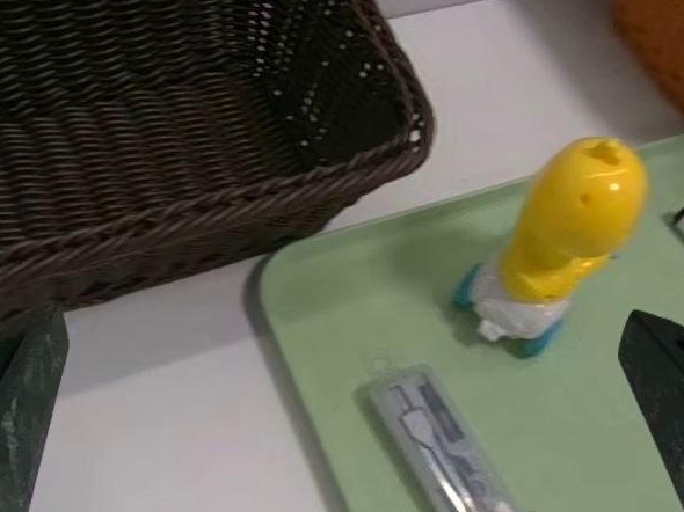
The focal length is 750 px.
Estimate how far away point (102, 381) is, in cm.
38.8
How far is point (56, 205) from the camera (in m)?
0.422
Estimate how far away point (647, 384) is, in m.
0.114
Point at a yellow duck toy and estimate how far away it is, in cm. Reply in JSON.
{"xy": [580, 213], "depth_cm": 32.5}
